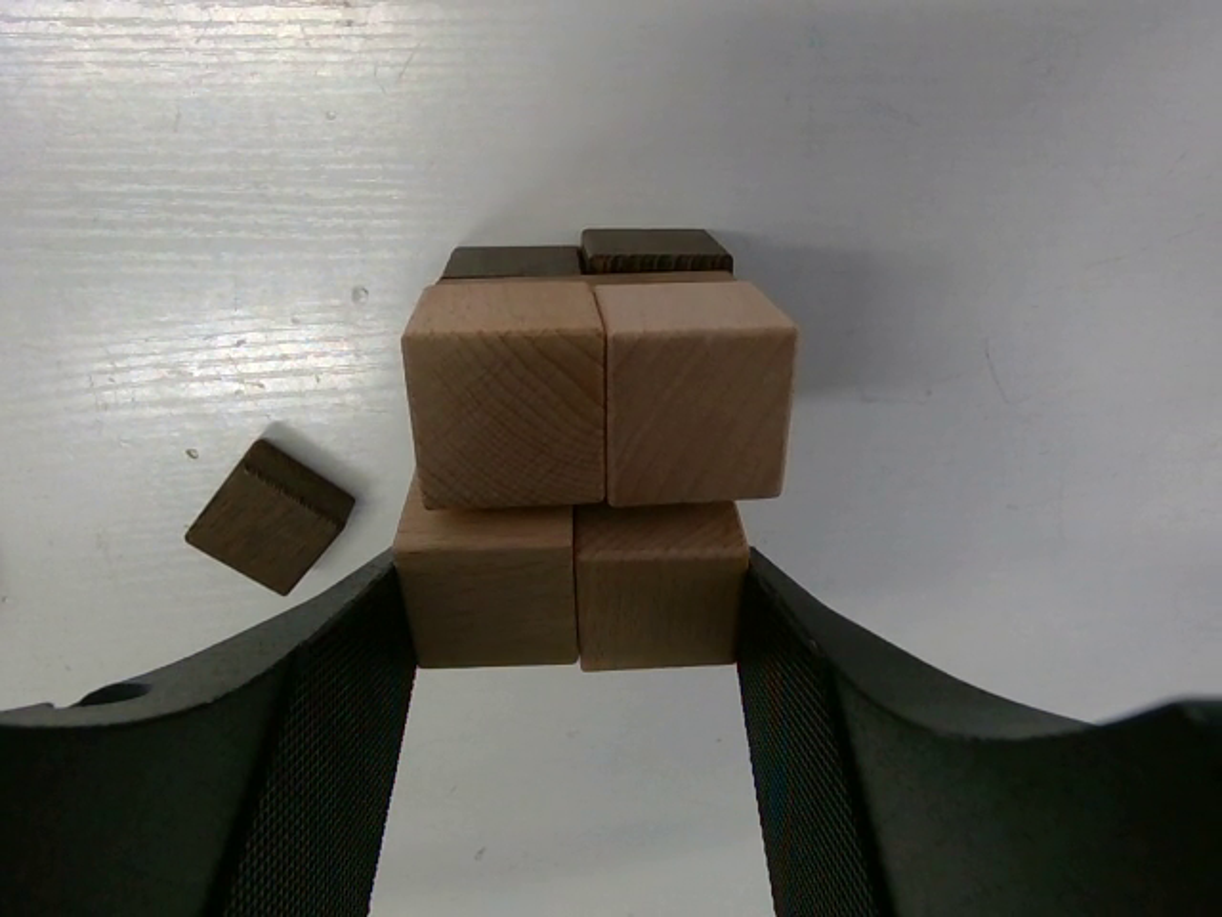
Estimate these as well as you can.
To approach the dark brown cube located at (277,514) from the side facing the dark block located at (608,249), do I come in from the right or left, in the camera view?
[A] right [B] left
[A]
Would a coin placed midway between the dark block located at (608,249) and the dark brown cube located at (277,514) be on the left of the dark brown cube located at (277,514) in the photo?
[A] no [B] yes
[A]
